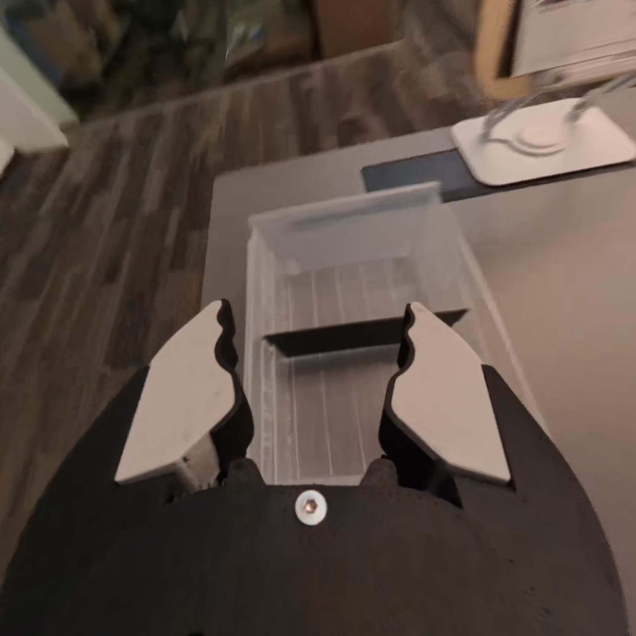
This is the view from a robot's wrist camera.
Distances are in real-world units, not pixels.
Q1. How distant is the spot at (11, 449) from the spot at (260, 342)?
A1. around 1569 mm

Q2. Tell me how far into the scene the spot at (386, 254) sits, measured from the camera.
A2. around 377 mm

Q3. Verify: the spot at (16, 207) has smaller depth from the camera than the spot at (589, 388).
A3. no

Q4. Which is further into the scene, the spot at (11, 449) or the spot at (125, 65)?
A4. the spot at (125, 65)

Q5. I'm wondering how far the spot at (386, 254) is from the spot at (16, 207).
A5. around 2824 mm

Q6. Find the distance between the spot at (260, 342) and the camera.
A6. around 273 mm

Q7. How much distance separates the camera from the spot at (501, 17)?
A7. around 260 mm

